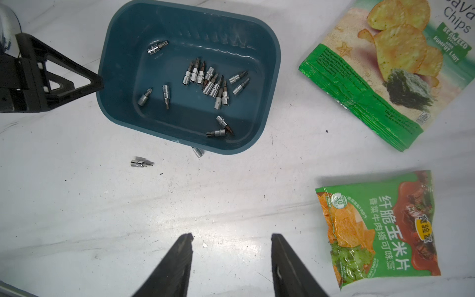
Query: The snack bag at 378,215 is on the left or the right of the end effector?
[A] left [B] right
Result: B
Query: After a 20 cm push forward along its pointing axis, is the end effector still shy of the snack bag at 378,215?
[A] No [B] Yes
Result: A
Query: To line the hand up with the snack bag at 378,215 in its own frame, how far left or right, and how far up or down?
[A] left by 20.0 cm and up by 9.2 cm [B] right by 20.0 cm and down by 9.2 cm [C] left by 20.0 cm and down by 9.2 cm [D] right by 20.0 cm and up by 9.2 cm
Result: B
